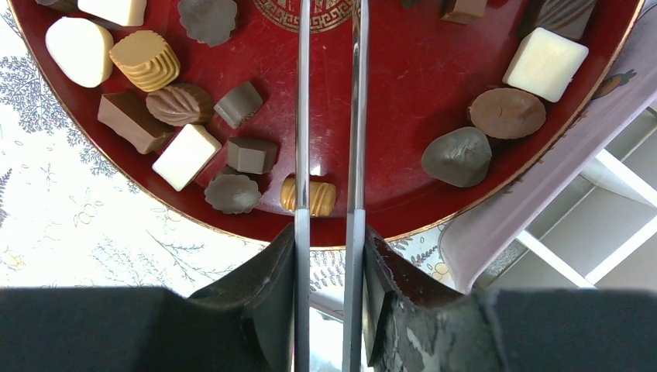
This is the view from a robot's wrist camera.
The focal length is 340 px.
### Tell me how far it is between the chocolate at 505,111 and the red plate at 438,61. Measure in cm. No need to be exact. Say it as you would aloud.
Four centimetres.

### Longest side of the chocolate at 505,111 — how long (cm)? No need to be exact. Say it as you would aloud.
Four centimetres.

